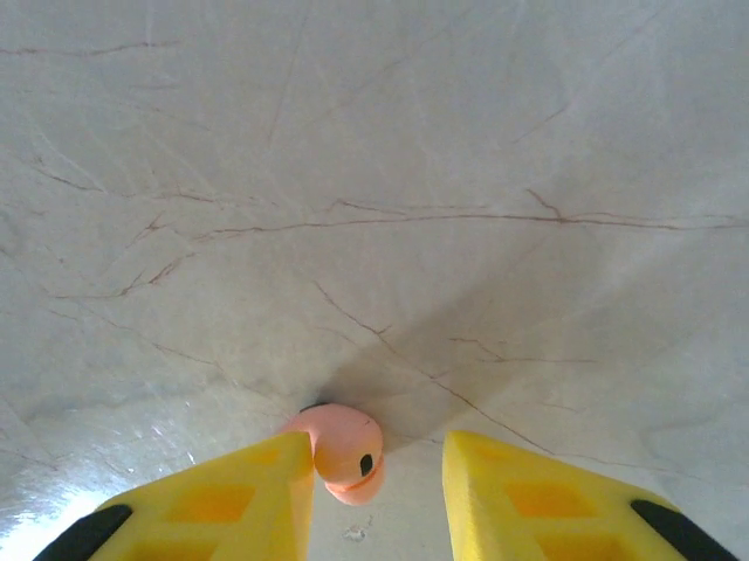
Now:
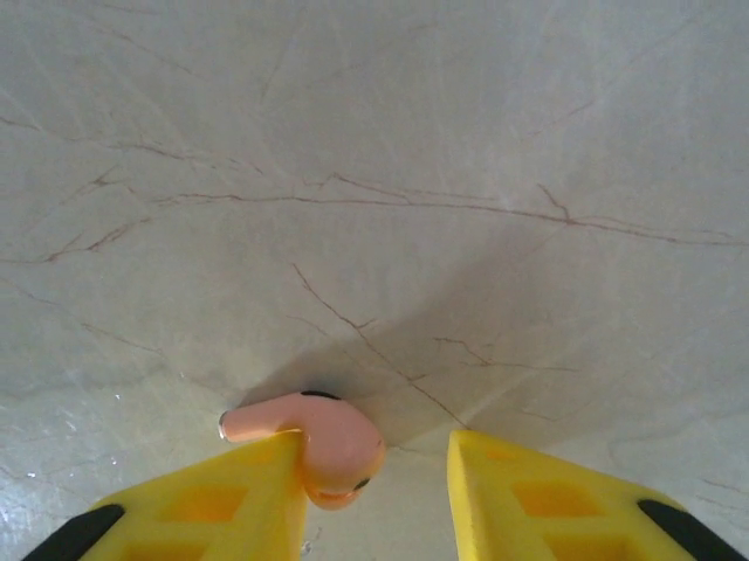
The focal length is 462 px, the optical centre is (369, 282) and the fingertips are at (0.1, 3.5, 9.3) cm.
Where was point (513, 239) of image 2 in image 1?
[509, 241]
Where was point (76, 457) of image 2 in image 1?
[163, 455]
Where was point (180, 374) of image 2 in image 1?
[234, 382]
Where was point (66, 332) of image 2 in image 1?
[141, 351]
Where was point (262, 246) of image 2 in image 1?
[286, 268]
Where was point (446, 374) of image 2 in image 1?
[465, 371]
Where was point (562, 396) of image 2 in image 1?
[582, 387]
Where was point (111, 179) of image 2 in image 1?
[160, 224]
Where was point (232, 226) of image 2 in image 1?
[259, 253]
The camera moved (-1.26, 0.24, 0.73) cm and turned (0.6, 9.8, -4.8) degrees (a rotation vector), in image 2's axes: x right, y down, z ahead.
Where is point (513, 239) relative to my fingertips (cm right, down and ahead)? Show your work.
In image 1: (509, 241)
Lens distortion: small
Corrected for the turn = (509, 241) rotated by (-0.6, -9.8, 4.8) degrees = (429, 255)
Parallax in x = 429 - 513 = -84 px
Pixels from centre = 429 - 369 = 60 px
Depth = (focal length × move right - pixels from centre × move ahead) / parallax = (462 × (-1.26) - 60 × 0.73) / (-84) = (-582.12 - 43.8) / (-84) = -625.92 / (-84) = 7.5 cm
Right of the camera = (x - centre x) × depth / focal length = (513 - 369) × 7.5 / 462 = 2.3 cm
Down from the camera = (y - centre y) × depth / focal length = (239 - 282) × 7.5 / 462 = -0.7 cm
From the fingertips = (right, down, depth) - fingertips = (2.3, -0.7, 7.5) - (0.1, 3.5, 9.3) = (2.2, -4.2, -1.8) cm
If I closed now, would that point be between the fingertips? no
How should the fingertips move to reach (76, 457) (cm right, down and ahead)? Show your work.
In image 1: (163, 455)
Lens distortion: small
Corrected for the turn = (163, 455) rotated by (-0.6, -9.8, 4.8) degrees = (42, 455)
Parallax in x = 42 - 76 = -34 px
Pixels from centre = 42 - 369 = -327 px
Depth = (focal length × move right - pixels from centre × move ahead) / parallax = (462 × (-1.26) - (-327) × 0.73) / (-34) = (-582.12 - (-238.71)) / (-34) = -343.41 / (-34) = 10.1 cm
Right of the camera = (x - centre x) × depth / focal length = (76 - 369) × 10.1 / 462 = -6.4 cm
Down from the camera = (y - centre y) × depth / focal length = (457 - 282) × 10.1 / 462 = 3.8 cm
From the fingertips = (right, down, depth) - fingertips = (-6.4, 3.8, 10.1) - (0.1, 3.5, 9.3) = (-6.5, 0.3, 0.8) cm
If I closed now, would that point be between the fingertips? no
